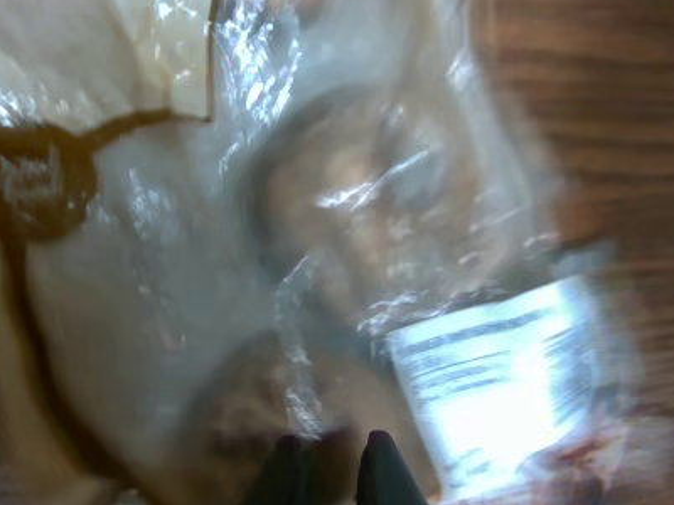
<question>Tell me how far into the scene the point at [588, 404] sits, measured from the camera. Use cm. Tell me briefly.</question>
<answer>16.1 cm or so.</answer>
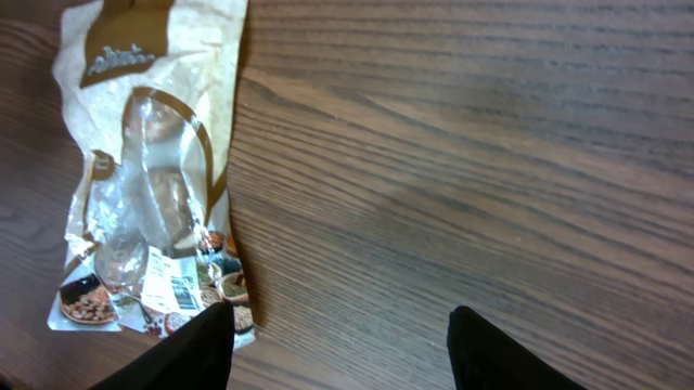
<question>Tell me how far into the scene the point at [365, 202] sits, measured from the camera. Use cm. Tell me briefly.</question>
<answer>18.7 cm or so.</answer>
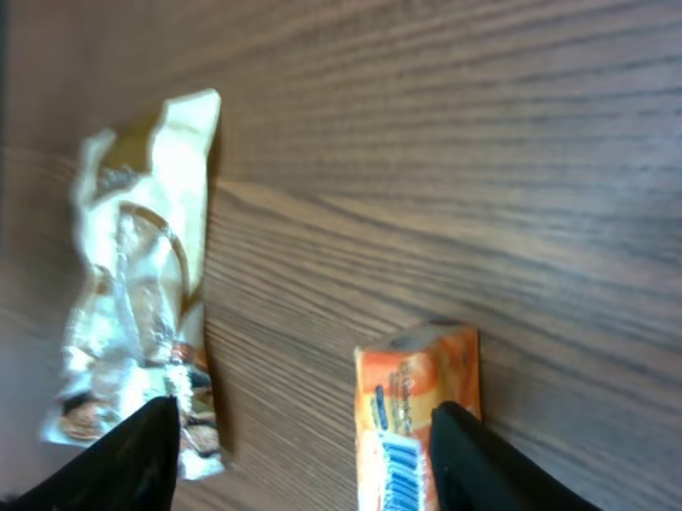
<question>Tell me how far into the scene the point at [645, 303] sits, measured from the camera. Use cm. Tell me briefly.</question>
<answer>14.9 cm or so.</answer>
